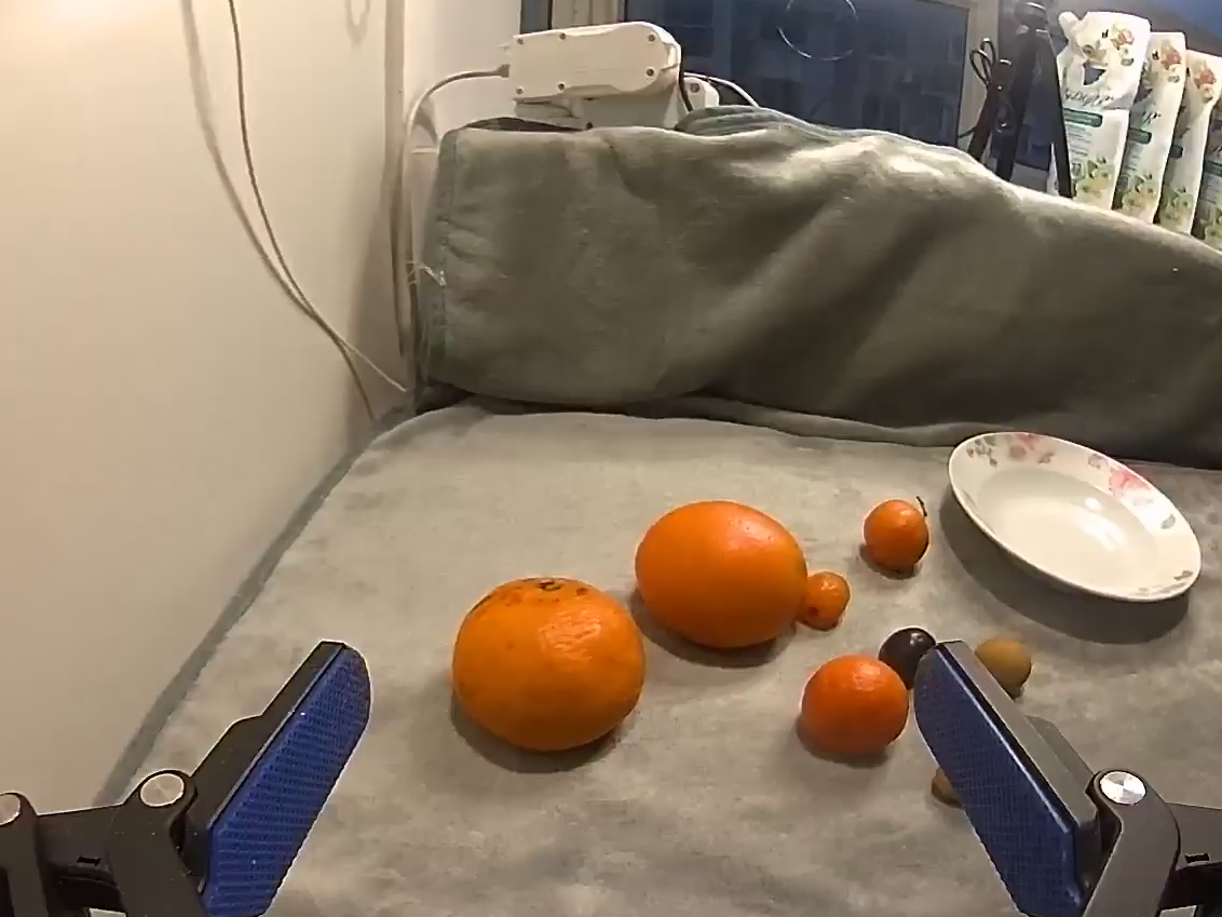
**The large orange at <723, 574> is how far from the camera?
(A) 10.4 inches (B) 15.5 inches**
(A)

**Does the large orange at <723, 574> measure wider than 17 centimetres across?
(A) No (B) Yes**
(A)

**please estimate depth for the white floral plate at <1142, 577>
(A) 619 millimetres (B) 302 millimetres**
(B)

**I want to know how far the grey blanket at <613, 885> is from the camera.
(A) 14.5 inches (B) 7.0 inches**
(B)

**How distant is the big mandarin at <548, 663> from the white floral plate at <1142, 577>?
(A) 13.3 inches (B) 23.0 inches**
(A)

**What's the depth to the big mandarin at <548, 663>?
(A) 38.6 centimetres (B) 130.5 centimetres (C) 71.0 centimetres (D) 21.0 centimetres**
(D)

